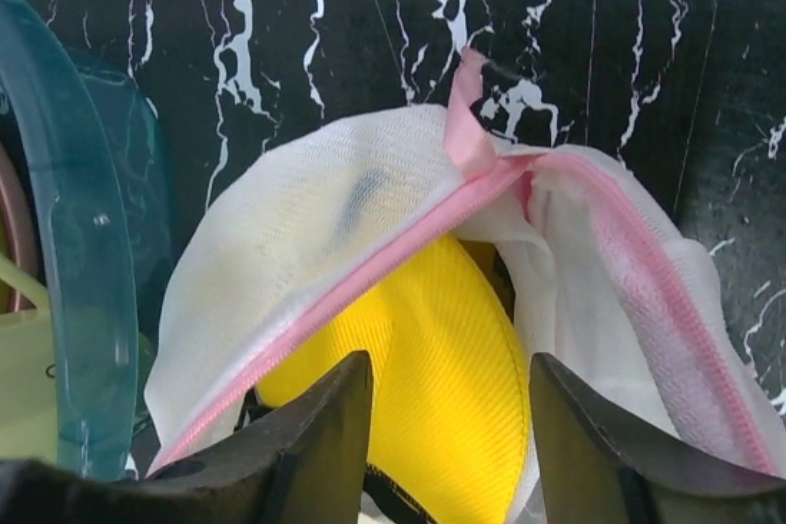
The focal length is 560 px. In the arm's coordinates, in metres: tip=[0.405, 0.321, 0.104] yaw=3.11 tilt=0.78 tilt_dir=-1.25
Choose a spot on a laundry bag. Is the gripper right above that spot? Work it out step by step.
Laundry bag: pixel (348, 229)
Going straight down, the gripper lands at: (483, 337)
Gap right in the image ≈ -0.025 m
Gap up in the image ≈ 0.036 m
Image right, in the arm's axes = (cos(yaw), sin(yaw)) = (cos(3.11), sin(3.11)) = (-1.000, 0.032)
Image up, in the arm's axes = (-sin(yaw), cos(yaw)) = (-0.032, -1.000)
Move = gap right * image right + gap up * image up = -0.025 * (-1.000, 0.032) + 0.036 * (-0.032, -1.000) = (0.024, -0.037) m
Target = tip + move = (0.405, 0.321) + (0.024, -0.037) = (0.429, 0.284) m
Distance to move = sqrt(0.024^2 + (-0.037)^2) = 0.044 m
Lined up (within 0.02 m)? 0.044 >= 0.02, so no
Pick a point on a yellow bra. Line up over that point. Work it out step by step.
Yellow bra: pixel (450, 397)
Going straight down, the gripper lands at: (483, 337)
Gap right in the image ≈ -0.011 m
Gap up in the image ≈ -0.022 m
Image right, in the arm's axes = (cos(yaw), sin(yaw)) = (cos(3.11), sin(3.11)) = (-1.000, 0.032)
Image up, in the arm's axes = (-sin(yaw), cos(yaw)) = (-0.032, -1.000)
Move = gap right * image right + gap up * image up = -0.011 * (-1.000, 0.032) + (-0.022) * (-0.032, -1.000) = (0.012, 0.022) m
Target = tip + move = (0.405, 0.321) + (0.012, 0.022) = (0.417, 0.343) m
Distance to move = sqrt(0.012^2 + 0.022^2) = 0.025 m
Lined up before moving (within 0.02 m)? 0.025 >= 0.02, so no
